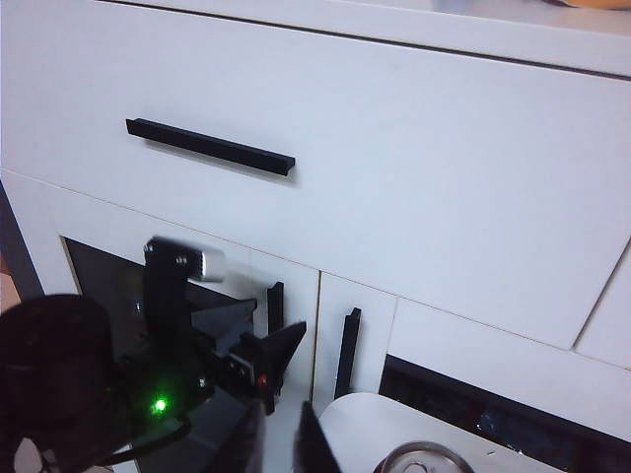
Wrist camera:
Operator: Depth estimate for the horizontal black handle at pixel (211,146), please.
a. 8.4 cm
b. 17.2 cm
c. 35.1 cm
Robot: c
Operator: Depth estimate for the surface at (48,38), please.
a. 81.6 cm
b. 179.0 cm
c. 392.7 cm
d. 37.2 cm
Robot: d
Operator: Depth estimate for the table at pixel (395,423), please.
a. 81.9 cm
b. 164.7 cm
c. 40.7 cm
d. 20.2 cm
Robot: c
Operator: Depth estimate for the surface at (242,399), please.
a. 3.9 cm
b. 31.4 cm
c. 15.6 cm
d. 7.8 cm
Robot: b
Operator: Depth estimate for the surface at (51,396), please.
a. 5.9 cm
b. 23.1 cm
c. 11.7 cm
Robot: b
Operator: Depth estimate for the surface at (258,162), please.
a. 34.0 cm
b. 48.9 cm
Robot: a
